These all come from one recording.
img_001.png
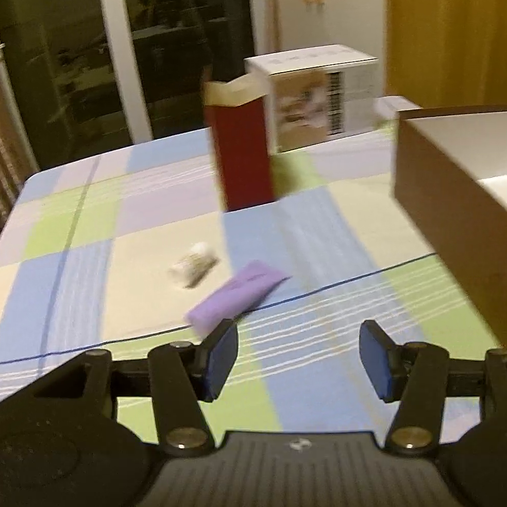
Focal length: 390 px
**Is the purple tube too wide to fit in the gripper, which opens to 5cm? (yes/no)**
no

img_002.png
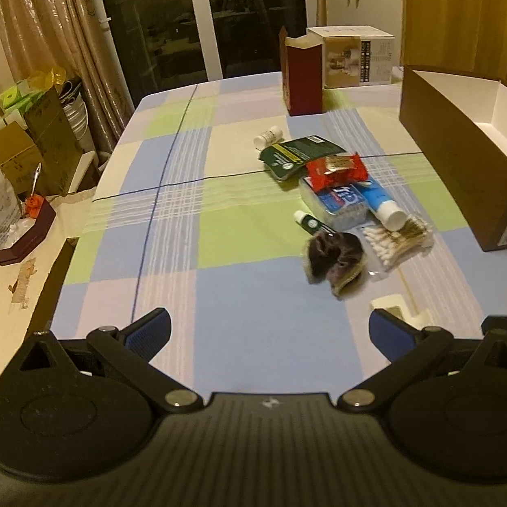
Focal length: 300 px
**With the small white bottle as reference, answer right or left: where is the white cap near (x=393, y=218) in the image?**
right

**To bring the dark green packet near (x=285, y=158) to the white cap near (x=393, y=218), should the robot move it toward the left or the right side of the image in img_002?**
right

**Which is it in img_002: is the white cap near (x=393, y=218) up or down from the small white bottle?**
down

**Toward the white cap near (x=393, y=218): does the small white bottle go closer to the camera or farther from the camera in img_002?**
closer

